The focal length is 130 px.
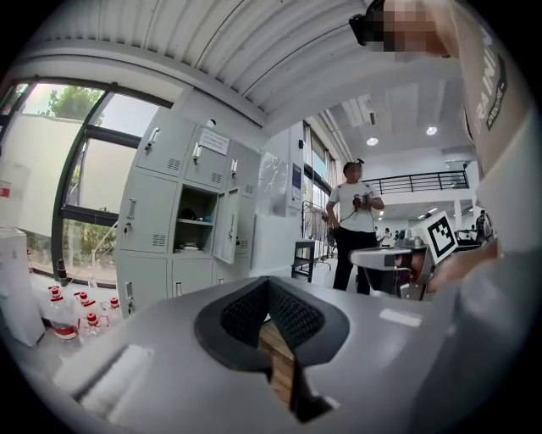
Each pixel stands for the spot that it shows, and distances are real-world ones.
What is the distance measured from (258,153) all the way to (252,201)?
47.3 centimetres

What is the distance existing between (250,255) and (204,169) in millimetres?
736

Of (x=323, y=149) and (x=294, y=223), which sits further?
(x=323, y=149)

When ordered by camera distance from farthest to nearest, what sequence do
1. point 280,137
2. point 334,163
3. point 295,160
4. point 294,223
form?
point 334,163 → point 295,160 → point 280,137 → point 294,223

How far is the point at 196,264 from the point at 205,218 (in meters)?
0.338

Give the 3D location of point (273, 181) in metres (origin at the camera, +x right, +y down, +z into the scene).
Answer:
(0.049, -0.375, 1.387)

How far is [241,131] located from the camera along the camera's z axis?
1.583 m

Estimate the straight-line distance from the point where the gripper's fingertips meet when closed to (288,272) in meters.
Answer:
1.310

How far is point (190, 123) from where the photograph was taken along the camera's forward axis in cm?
68.6

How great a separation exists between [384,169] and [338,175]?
8.753 feet

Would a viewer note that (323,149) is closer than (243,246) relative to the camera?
No

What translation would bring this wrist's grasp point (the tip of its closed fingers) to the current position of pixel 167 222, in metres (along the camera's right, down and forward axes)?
(-0.584, -0.015, 0.500)

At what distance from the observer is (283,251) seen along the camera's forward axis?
49.18 inches

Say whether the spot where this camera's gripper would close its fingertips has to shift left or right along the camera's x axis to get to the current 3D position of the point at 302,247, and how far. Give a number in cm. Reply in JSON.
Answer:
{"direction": "right", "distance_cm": 44.6}

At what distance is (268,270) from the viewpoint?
1.087m

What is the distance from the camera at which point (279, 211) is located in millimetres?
1426

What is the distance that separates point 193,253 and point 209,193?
42.8 cm

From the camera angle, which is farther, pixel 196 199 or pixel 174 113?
pixel 196 199

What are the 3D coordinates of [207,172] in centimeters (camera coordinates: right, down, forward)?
(-42.2, -29.2, 79.2)

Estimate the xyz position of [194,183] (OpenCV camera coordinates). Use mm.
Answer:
(-476, -204, 732)

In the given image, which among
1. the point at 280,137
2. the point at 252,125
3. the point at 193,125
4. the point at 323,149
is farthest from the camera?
the point at 323,149

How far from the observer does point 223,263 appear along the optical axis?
2.789 ft

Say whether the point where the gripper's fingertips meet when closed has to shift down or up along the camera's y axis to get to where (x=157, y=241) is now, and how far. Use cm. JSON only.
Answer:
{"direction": "down", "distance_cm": 8.7}

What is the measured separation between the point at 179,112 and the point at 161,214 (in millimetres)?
1222

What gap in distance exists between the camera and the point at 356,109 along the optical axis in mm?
3750

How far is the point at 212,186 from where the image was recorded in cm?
81.8

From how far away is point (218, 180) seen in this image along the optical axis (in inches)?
33.49
